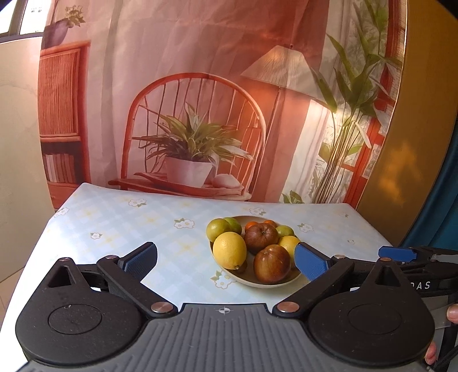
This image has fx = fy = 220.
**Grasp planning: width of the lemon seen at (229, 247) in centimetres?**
Width-wise, the lemon seen at (229, 247) comes in at 5.3 centimetres.

